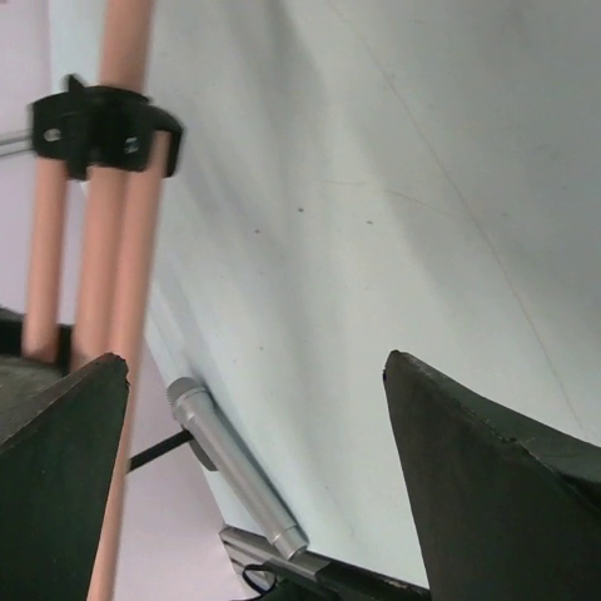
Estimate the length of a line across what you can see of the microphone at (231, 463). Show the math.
Real size ≈ 23.1 cm
Opposite edges: (175, 381), (294, 554)
Apparent size = sqrt((294 - 175)^2 + (554 - 381)^2) = 210 px
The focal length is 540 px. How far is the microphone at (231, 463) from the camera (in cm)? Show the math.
Depth = focal length * real size / apparent size = 540 * 23.1 / 210 = 59.4 cm
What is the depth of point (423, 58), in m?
0.21
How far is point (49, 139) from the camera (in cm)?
20.4
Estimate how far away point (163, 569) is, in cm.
81.8
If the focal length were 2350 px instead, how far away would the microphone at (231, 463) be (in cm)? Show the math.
Depth = focal length * real size / apparent size = 2350 * 23.1 / 210 = 258.5 cm
